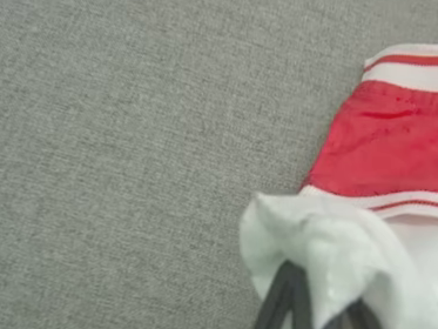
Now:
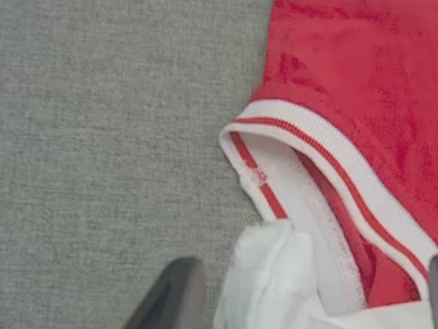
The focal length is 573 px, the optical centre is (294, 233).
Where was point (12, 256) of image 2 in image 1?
[166, 120]
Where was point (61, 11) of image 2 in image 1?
out of view
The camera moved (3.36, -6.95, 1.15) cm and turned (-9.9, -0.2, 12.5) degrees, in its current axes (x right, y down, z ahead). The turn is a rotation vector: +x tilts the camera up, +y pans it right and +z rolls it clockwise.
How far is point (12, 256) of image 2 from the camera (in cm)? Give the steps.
Match in image 1: (166, 120)
Lens distortion: small
With the camera's turn undone = (166, 120) rotated by (9.9, 0.2, -12.5) degrees = (129, 46)
Shift in y = 46 - 256 = -210 px
Pixels from centre = 46 - 233 = -187 px
Depth = (focal length * move down - pixels from centre * move ahead) / shift = (573 * (-6.95) - (-187) * 1.15) / (-210) = (-3982.35 - (-215.05)) / (-210) = -3767.3 / (-210) = 17.9 cm
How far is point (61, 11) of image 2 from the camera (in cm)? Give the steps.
Match in image 1: out of view, so can't triangulate
Depth by eye: about 20.8 cm
